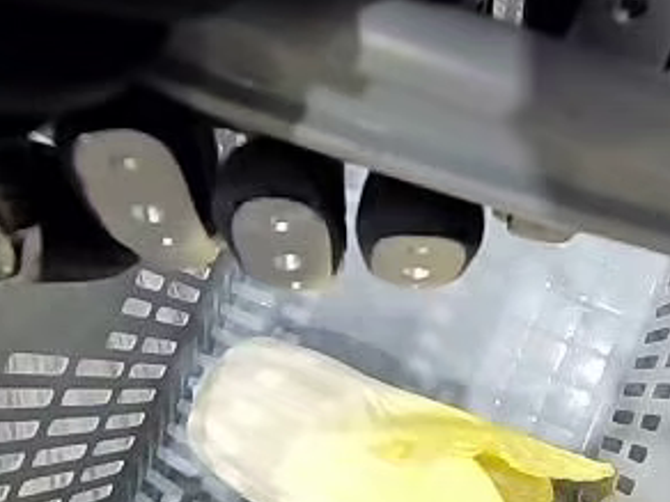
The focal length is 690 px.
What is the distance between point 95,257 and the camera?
0.096 metres

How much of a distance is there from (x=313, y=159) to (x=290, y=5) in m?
0.021

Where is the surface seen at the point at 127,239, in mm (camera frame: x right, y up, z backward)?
(-28, 1, -92)

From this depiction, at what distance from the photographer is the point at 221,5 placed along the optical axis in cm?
6.1

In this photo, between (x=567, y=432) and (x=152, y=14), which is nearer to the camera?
(x=152, y=14)

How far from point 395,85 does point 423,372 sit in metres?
0.323

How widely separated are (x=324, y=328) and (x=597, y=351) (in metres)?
0.140

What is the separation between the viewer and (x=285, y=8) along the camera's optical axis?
6.2cm

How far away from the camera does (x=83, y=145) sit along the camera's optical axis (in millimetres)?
78

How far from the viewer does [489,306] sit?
365 mm

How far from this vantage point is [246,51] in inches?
2.53

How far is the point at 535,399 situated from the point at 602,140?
1.009ft

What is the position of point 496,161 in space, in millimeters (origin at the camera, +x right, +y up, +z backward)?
(14, 8, -63)

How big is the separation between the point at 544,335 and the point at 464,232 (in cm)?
28.0

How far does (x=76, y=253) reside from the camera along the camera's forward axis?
0.309 feet

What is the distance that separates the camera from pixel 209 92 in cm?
6.8

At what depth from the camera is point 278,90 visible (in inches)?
2.57

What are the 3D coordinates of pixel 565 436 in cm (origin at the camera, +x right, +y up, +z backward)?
(11.1, -9.0, -33.4)

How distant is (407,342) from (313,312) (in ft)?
0.178
